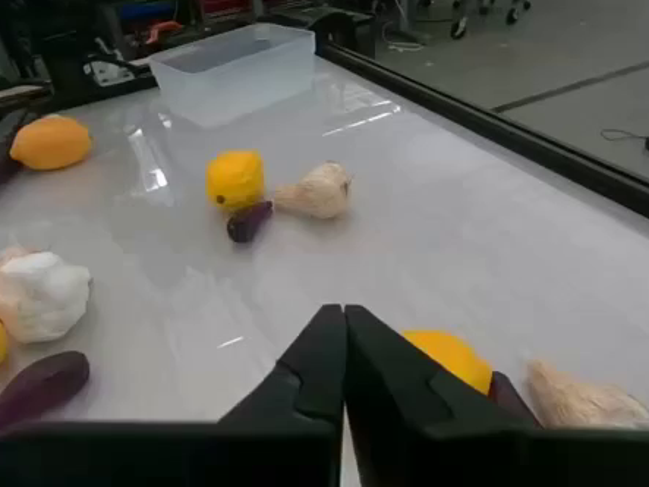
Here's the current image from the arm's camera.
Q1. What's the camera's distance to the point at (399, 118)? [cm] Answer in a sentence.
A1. In camera coordinates, the point at (399, 118) has a depth of 53.3 centimetres.

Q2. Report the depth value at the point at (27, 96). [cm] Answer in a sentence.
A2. Along the camera's viewing axis, the point at (27, 96) is 65.8 centimetres out.

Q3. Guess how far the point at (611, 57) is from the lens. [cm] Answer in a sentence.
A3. Relative to the camera, the point at (611, 57) sits at a depth of 311.0 centimetres.

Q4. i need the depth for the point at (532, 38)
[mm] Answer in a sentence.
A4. The point at (532, 38) has a depth from the camera of 3561 millimetres.

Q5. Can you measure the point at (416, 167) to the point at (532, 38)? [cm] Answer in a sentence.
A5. The distance of the point at (416, 167) from the point at (532, 38) is about 373.3 centimetres.

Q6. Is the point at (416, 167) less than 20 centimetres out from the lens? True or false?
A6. false

